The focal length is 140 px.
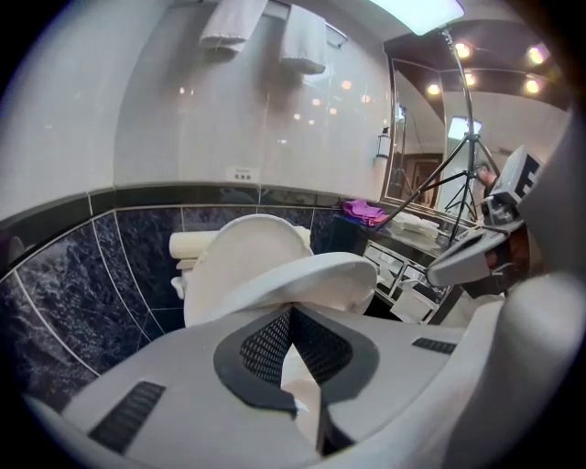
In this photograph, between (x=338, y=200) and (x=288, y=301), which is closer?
(x=288, y=301)

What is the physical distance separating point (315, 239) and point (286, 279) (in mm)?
528

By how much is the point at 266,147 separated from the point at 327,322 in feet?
1.501

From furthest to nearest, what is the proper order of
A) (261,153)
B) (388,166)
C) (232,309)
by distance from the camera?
(388,166) → (261,153) → (232,309)

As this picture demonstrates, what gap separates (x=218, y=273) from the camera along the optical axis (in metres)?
0.249

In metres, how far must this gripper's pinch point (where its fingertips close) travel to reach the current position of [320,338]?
0.041

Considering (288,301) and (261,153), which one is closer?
(288,301)

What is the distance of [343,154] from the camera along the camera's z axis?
515 millimetres

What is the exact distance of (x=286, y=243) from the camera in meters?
0.310

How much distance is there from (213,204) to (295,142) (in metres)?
0.332

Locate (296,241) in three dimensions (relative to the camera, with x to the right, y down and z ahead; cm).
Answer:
(1.5, 2.0, 31.5)

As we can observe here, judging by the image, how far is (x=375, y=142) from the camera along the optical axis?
0.569m

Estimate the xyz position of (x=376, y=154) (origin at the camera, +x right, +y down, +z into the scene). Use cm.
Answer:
(44.6, -40.2, 58.6)

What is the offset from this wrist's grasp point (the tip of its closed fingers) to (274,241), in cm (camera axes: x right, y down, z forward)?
(-4.1, -3.5, 18.8)

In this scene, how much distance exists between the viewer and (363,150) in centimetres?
55.4

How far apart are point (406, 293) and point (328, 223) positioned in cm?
40.7

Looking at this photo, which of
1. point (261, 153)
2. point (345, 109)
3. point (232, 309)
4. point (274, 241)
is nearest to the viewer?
point (232, 309)

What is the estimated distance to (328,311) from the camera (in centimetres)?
8.7

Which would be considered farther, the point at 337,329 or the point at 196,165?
the point at 196,165

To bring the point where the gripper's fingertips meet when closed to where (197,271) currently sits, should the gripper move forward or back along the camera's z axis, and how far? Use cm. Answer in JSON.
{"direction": "forward", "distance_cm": 11.5}

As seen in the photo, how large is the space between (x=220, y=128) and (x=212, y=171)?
0.126 meters

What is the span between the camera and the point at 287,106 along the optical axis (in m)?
0.359

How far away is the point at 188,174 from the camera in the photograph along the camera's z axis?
0.320 m

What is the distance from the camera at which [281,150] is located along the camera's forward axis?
0.411 meters

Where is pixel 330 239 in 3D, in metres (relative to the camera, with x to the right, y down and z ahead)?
(0.193, 0.032, 0.646)

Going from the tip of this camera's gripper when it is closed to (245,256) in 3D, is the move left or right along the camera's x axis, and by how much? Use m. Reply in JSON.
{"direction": "left", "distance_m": 0.097}

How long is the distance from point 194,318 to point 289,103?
0.646 metres
